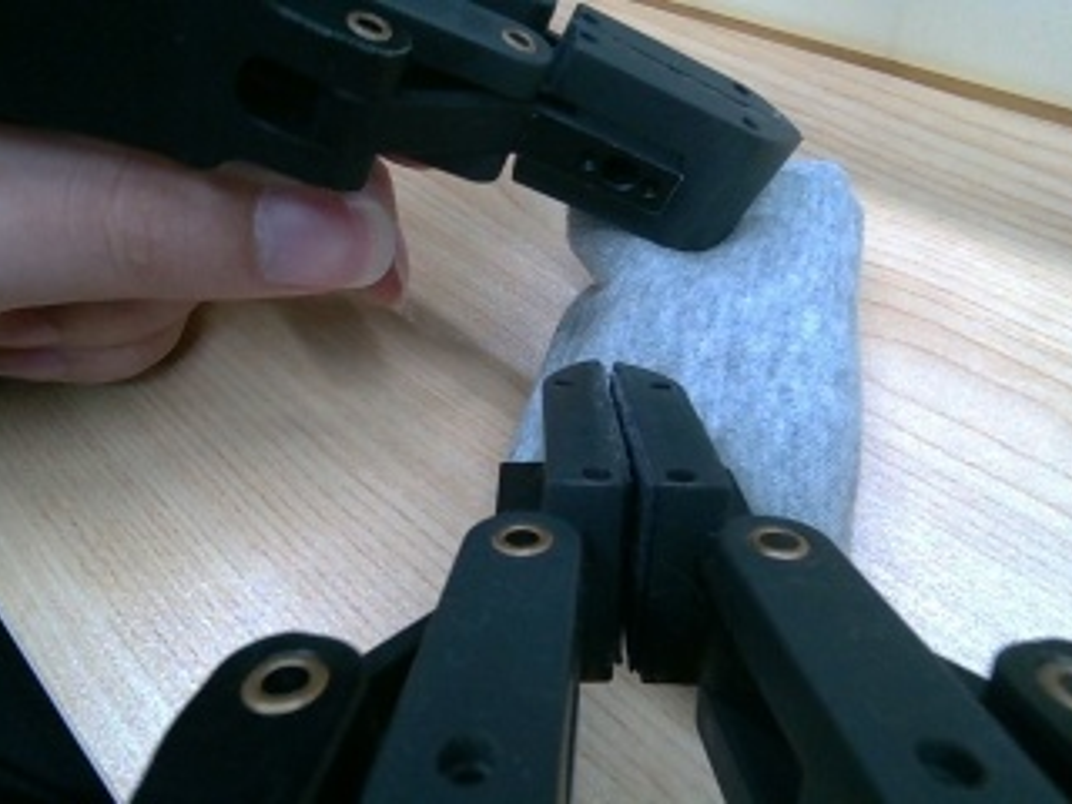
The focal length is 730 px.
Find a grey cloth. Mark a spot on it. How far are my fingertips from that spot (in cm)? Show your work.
Where the fingertips would meet: at (602, 444), depth ≈ 11.2 cm
Grey cloth: at (731, 316), depth ≈ 11.0 cm
Forward = object depth - fingertip depth = 11.0 - 11.2 = -0.2 cm
Right of the fingertips ≈ 2.0 cm
Down from the fingertips ≈ -1.9 cm
Total distance = √(forward² + right² + down²) = √((-0.2)² + 2.0² + (-1.9)²) = 2.8 cm
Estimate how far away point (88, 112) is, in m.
0.083
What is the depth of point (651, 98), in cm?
10.2
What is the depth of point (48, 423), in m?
0.154
